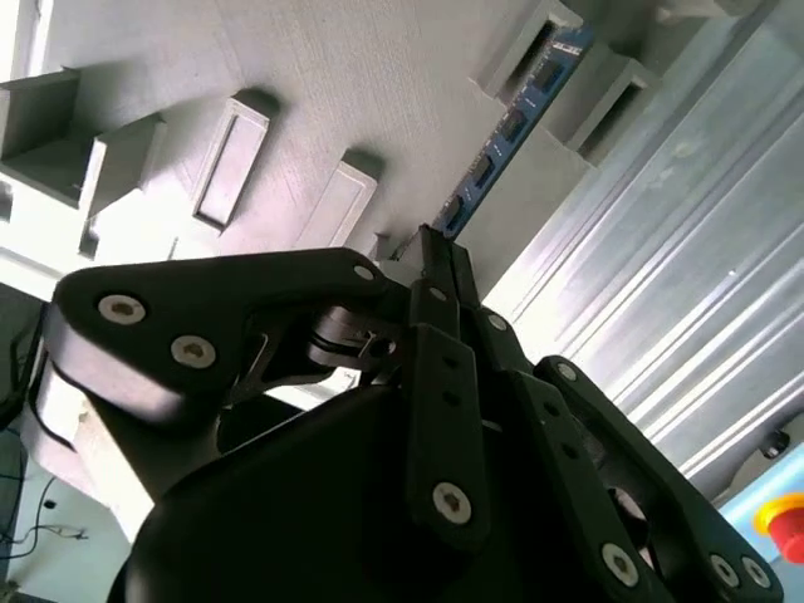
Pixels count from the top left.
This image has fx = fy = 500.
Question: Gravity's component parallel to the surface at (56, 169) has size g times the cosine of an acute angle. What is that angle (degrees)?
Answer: 10

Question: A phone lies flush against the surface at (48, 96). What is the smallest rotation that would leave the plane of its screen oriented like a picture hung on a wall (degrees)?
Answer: 3

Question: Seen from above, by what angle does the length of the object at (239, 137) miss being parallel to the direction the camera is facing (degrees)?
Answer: 31

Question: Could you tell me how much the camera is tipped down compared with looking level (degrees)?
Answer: 59

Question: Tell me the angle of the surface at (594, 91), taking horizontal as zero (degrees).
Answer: 90

